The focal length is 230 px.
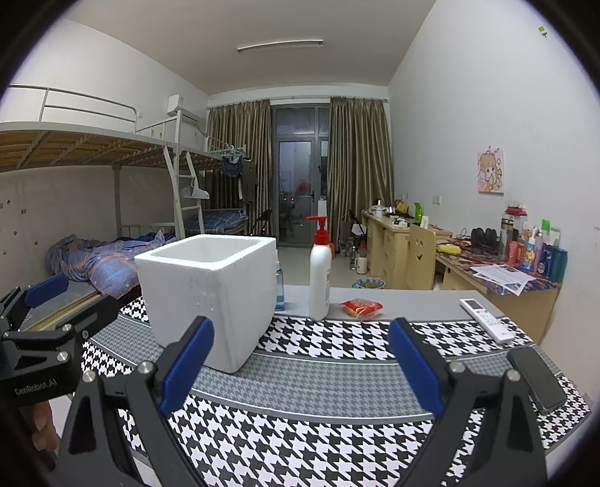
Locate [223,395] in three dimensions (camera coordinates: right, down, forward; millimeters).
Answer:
(-97, 178, 240)

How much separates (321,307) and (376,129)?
3.858 meters

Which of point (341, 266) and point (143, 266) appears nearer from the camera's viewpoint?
point (143, 266)

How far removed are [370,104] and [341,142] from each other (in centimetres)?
93.7

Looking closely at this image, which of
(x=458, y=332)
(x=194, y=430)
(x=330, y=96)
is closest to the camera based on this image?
(x=194, y=430)

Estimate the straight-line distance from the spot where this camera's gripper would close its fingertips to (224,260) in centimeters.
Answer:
16.5

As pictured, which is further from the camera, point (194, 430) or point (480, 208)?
point (480, 208)

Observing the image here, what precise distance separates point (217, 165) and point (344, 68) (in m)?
2.584

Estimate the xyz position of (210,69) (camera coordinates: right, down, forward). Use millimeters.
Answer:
(-1448, -2977, 2563)

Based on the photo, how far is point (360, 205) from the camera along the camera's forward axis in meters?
3.678

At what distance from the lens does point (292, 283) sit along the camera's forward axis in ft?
8.274

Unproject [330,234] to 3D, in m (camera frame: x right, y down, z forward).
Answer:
(0.510, -0.344, 3.839)

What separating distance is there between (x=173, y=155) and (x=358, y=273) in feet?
8.252

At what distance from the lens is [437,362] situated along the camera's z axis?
0.072 m

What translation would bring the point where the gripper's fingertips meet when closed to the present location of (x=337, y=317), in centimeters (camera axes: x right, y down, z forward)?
(7.3, 8.7, 31.6)

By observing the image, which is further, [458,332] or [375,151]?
[375,151]

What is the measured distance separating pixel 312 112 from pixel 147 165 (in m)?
2.869

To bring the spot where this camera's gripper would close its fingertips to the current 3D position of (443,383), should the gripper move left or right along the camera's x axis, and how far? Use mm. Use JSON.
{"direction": "right", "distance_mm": 50}

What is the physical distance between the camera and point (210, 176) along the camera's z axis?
3841 mm

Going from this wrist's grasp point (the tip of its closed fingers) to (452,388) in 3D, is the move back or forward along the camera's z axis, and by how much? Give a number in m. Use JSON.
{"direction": "back", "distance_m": 0.070}

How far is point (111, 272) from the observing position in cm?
103.6

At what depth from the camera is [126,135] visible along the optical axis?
1082mm

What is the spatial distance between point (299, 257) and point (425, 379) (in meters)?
3.460

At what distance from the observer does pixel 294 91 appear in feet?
10.914

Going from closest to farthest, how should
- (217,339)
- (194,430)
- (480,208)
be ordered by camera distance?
(194,430) < (217,339) < (480,208)

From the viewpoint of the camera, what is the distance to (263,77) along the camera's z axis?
3.046m

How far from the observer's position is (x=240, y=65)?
2.607 m
